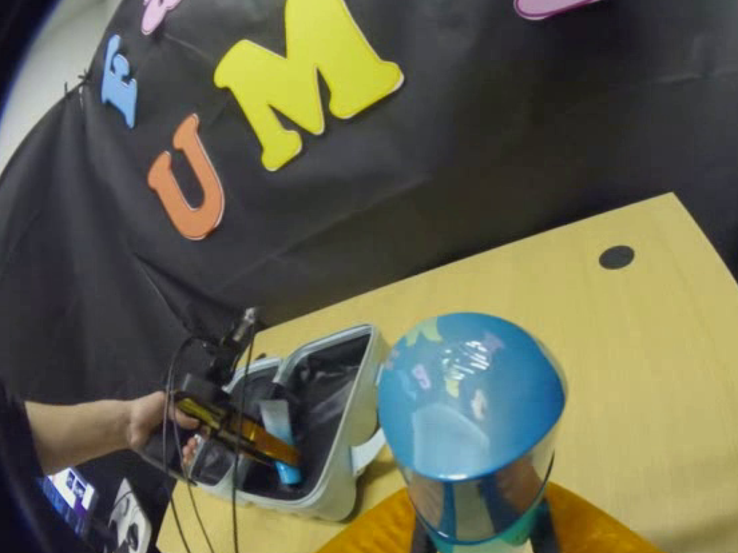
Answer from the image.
The actual distance between the surface at [532, 87] and the surface at [535, 450] is close to 0.611m.
The actual distance between the surface at [312, 265] and the surface at [427, 103] is close to 0.459m.
The actual distance between the surface at [650, 289] and the surface at [457, 330] is close to 0.470m.
The surface at [326, 213] sits 0.811m from the camera.
From the camera's viewpoint, the closer of the surface at [535, 450] and the surface at [532, 87] is the surface at [535, 450].
The photo places the surface at [457, 330] at a depth of 0.084m.
In this photo, of the surface at [312, 265] and the surface at [427, 103], the one closer to the camera is the surface at [427, 103].
The surface at [650, 289] is at a depth of 0.430m.
